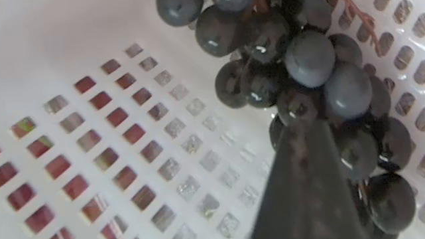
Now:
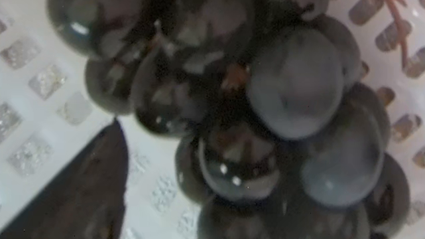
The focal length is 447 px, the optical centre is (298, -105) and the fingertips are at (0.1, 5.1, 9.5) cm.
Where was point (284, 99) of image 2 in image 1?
[301, 69]
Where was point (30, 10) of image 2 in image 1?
[181, 65]
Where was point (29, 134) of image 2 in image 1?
[190, 133]
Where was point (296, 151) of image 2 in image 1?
[320, 94]
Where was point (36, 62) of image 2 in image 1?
[187, 97]
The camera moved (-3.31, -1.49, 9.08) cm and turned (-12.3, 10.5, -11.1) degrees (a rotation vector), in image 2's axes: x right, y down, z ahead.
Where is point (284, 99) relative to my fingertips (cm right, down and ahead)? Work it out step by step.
Match in image 1: (301, 69)
Lens distortion: small
Without the rotation = (301, 69) rotated by (12.3, -10.5, 11.1) degrees = (197, -42)
Parallax in y = -42 - 99 = -141 px
Pixels from centre = -42 - (-105) = 63 px
Depth = (focal length · move down - pixels from centre · move ahead) / parallax = (447 · (-1.49) - 63 · 9.08) / (-141) = (-666.03 - 572.04) / (-141) = -1238.07 / (-141) = 8.8 cm
Right of the camera ≈ -0.3 cm
Down from the camera ≈ 3.7 cm
From the fingertips = (right, down, depth) - fingertips = (-0.3, 3.7, 8.8) - (0.1, 5.1, 9.5) = (-0.4, -1.4, -0.7) cm
Between the fingers? maybe
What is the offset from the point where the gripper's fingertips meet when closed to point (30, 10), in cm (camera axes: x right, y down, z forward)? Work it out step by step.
Match in image 1: (181, 65)
Lens distortion: small, but non-square pixels can throw off triangulation
Estimated depth ≈ 13.2 cm
Right of the camera ≈ -7.9 cm
Down from the camera ≈ 3.2 cm
From the fingertips = (right, down, depth) - fingertips = (-7.9, 3.2, 13.2) - (0.1, 5.1, 9.5) = (-8.0, -1.9, 3.7) cm
Between the fingers? no
